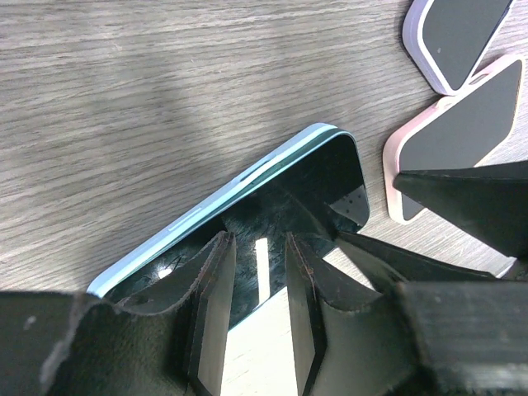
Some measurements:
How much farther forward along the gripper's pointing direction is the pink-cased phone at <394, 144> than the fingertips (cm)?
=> about 7cm
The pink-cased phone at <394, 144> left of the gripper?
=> no
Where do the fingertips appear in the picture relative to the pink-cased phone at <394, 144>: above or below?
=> below
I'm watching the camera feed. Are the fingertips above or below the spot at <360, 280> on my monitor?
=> above
